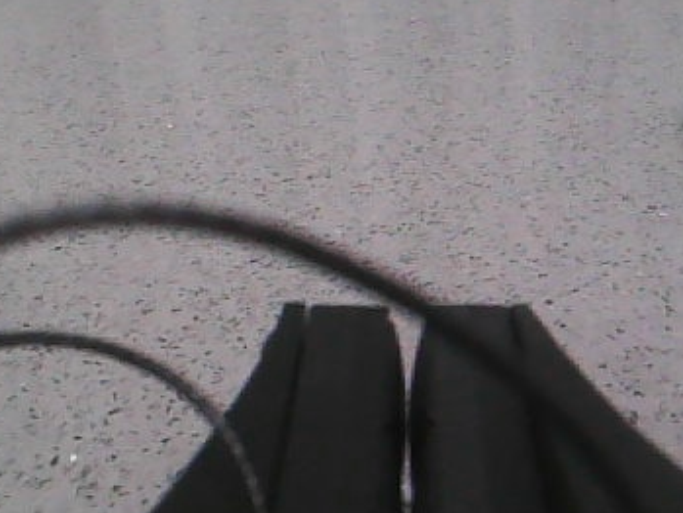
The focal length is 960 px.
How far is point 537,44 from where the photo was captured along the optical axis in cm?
46.0

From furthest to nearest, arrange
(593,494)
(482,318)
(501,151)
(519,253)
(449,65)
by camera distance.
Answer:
(449,65) → (501,151) → (519,253) → (482,318) → (593,494)

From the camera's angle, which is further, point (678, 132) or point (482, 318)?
point (678, 132)

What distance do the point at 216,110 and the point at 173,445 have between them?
0.699 ft

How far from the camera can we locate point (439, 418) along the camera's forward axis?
9.7cm

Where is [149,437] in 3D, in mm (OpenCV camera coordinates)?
(-45, 42, 238)

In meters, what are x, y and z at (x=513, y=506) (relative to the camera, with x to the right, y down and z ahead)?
(0.015, 0.022, 0.086)

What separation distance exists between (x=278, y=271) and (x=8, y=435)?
0.089 meters

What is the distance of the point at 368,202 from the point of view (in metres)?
0.330

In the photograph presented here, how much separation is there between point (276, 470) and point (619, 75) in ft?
1.191

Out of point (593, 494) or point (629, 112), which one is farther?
point (629, 112)

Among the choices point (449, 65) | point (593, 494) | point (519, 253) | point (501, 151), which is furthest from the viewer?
point (449, 65)

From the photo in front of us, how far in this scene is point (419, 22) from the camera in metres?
0.503

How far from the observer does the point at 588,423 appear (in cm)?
8.8

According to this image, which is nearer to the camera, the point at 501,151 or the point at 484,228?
the point at 484,228

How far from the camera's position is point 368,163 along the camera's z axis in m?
0.358

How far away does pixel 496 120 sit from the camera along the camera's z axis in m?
0.381

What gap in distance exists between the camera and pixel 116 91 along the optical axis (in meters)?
0.448

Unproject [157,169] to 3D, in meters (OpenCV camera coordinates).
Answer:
(-0.070, -0.033, 0.369)

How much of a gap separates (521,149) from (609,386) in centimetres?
14.0

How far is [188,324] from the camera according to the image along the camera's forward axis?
0.278 meters

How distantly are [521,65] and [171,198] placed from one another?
181 mm
